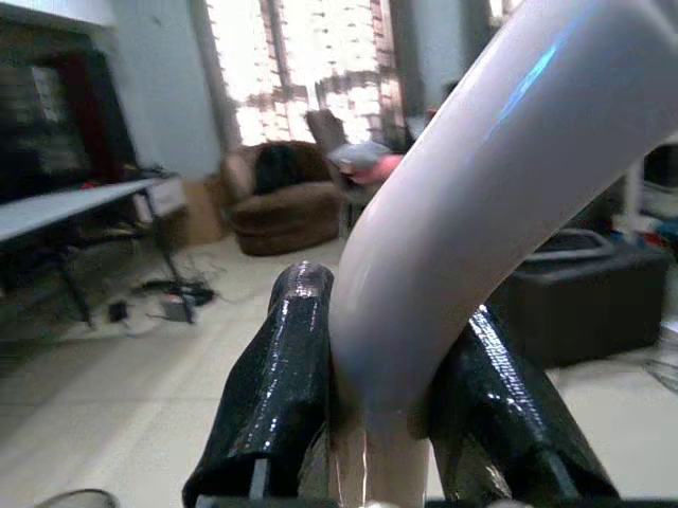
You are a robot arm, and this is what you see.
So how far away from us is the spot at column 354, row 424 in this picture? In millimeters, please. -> 71 millimeters
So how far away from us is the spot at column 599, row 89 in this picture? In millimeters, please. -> 73 millimeters
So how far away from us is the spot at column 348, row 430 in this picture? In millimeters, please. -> 72 millimeters
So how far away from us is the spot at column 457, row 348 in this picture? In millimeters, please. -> 66 millimeters
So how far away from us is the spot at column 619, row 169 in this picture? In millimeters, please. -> 81 millimeters
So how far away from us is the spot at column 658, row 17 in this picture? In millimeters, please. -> 67 millimeters
